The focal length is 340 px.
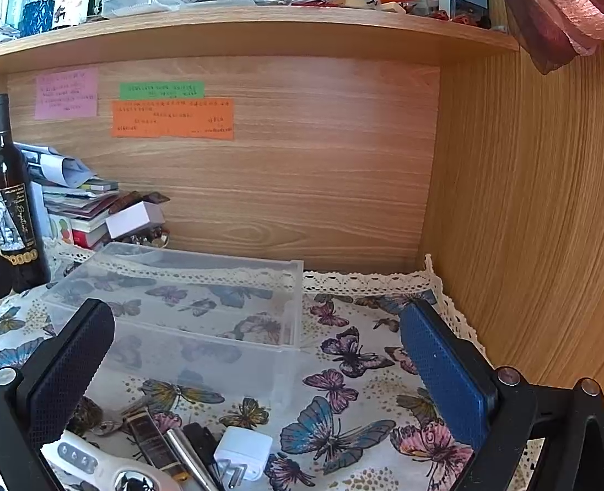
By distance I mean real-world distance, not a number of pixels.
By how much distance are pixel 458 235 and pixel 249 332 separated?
290mm

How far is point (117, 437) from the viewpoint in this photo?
0.22m

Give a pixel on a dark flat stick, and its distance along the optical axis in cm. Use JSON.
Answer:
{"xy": [150, 442], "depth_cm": 21.9}

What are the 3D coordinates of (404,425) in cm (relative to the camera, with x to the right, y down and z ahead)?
(9.1, 15.4, 25.3)

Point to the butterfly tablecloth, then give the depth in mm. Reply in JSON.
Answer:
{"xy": [349, 429], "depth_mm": 271}

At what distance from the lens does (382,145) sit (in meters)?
0.50

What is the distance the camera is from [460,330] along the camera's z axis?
1.237 ft

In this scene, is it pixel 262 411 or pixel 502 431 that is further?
pixel 262 411

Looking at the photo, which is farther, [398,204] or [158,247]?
[398,204]

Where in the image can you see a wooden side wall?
(569,230)

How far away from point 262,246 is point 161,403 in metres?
0.33

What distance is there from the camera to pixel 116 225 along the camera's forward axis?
457mm

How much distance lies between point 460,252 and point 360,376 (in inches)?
7.89

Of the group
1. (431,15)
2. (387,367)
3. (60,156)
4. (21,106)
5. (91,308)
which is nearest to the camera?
(91,308)

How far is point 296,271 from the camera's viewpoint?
0.41 meters

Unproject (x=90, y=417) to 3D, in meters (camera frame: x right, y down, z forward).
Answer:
(-0.177, 0.158, 0.229)

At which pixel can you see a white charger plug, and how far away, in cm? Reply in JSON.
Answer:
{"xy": [243, 449], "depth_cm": 20.9}

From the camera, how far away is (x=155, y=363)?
0.28 meters

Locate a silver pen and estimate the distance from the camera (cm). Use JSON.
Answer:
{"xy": [194, 463], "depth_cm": 21.0}

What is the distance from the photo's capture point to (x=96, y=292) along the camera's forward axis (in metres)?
0.41

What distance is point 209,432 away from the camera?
9.62 inches

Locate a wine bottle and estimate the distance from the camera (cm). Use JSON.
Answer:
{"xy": [9, 201], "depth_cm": 32.5}

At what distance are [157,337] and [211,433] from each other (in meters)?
0.10
